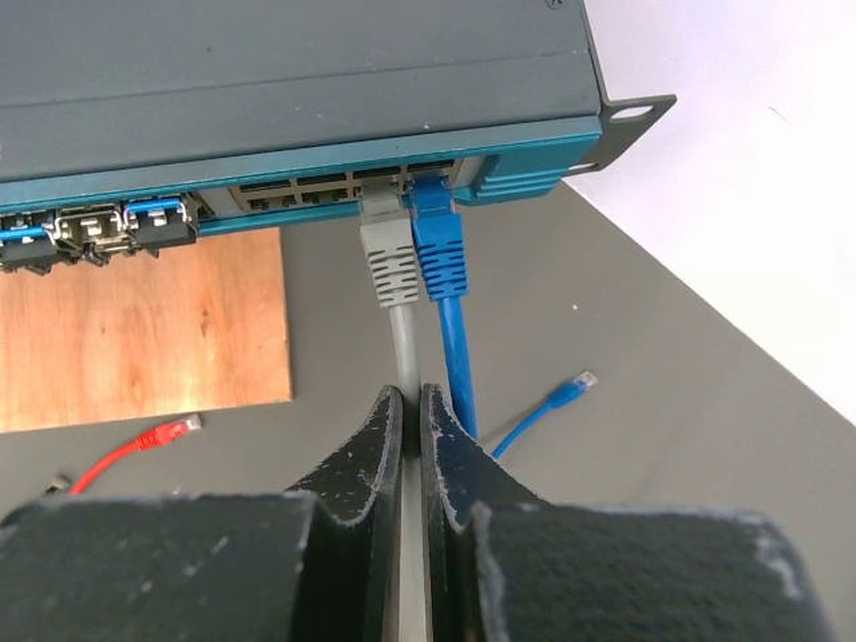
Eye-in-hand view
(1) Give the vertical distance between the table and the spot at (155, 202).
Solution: About 11.7 in.
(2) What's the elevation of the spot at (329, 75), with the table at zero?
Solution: About 12.1 in.
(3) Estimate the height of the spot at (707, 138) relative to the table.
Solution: About 4.9 in.
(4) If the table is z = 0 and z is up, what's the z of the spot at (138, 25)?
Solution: About 12.1 in.
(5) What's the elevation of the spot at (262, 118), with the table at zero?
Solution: About 12.0 in.
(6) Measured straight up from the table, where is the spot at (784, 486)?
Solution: About 0.0 in.
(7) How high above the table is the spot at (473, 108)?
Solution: About 12.1 in.
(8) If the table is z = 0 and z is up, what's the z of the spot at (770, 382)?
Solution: About 0.0 in.
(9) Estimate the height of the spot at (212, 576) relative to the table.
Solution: About 14.8 in.
